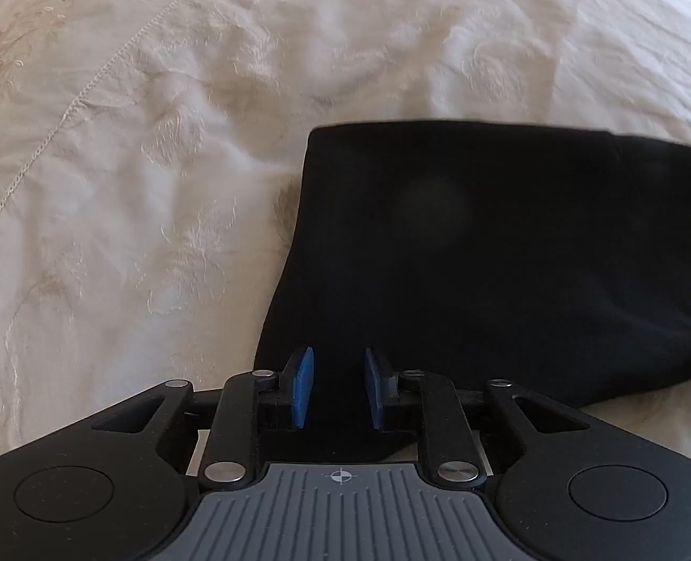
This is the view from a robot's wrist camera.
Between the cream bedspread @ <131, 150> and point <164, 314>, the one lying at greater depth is the cream bedspread @ <131, 150>.
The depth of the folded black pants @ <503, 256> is 7 inches.
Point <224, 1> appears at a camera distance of 11 inches.
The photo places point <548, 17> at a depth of 11 inches.
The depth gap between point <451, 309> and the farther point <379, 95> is 4 inches.
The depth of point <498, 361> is 6 inches.
